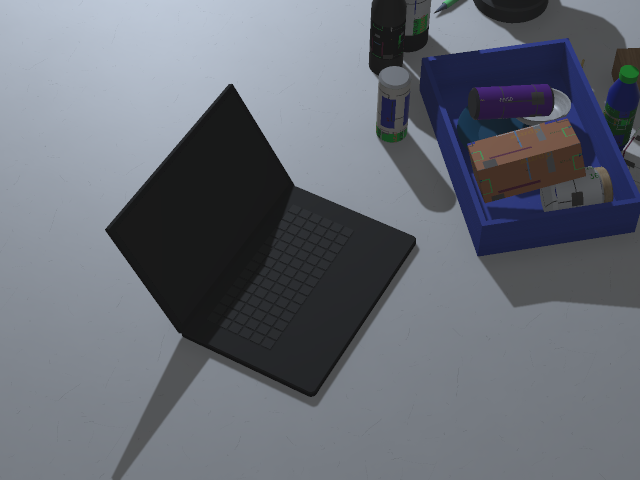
Can you tell how far the box at x=526, y=159 is from the camera in meters? A rough figure will do. Number only.
=> 2.2
If you stretched a string from the can at x=393, y=104 straight to the bottle at x=622, y=105, how long would it be in meters? A rough figure will do. Number only.
=> 0.4
How far does the camera sit from pixel x=278, y=196 in meters? A rough figure will do. Number only.
=> 2.3
Give me the depth of pixel x=394, y=422. Use meters. A rough figure will do. Number only.
=> 2.0
If you stretched a string from pixel x=482, y=253 straight to pixel x=531, y=431, how long would it be in meters? A rough figure will do. Number only.
=> 0.3
What distance is the can at x=393, y=104 from the camera at in meters? A rough figure will do. Number only.
=> 2.3
How far from the camera would you say the bottle at x=622, y=105 is in meters? A rough figure will do. Number only.
=> 2.3
